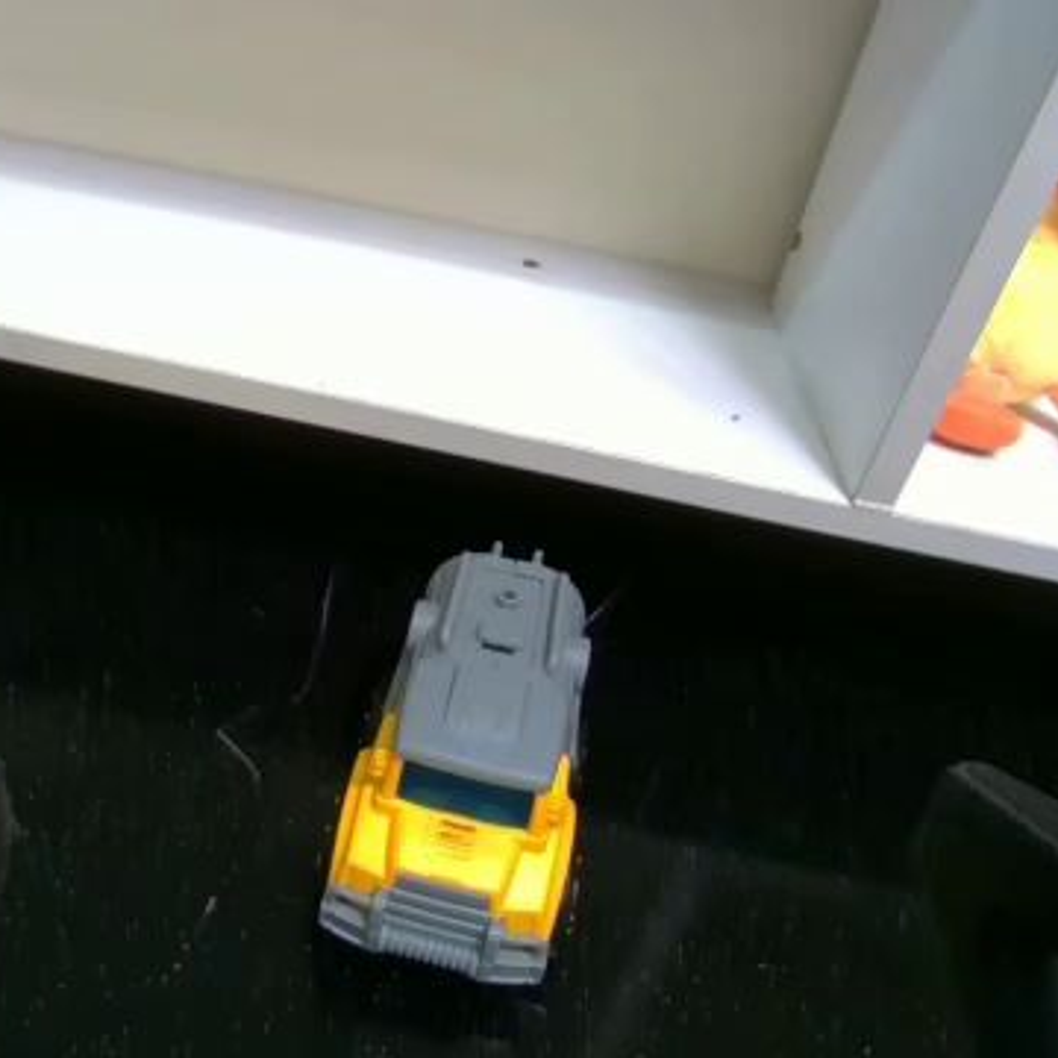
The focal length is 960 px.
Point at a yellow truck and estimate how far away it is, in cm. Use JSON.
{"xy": [451, 856], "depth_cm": 22.0}
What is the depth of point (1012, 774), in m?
0.337
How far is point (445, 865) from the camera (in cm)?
22.0
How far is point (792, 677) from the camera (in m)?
0.365
